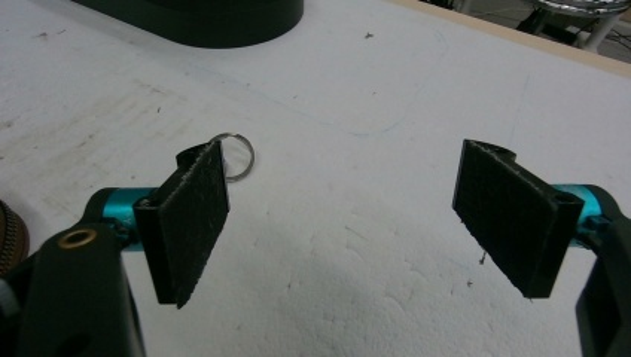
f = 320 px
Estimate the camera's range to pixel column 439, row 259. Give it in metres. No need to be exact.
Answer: Around 0.16 m.
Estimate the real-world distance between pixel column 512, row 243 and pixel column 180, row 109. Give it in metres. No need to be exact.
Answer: Around 0.21 m.
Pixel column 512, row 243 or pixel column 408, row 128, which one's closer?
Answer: Pixel column 512, row 243.
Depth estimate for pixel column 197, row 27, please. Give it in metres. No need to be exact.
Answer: Around 0.26 m.
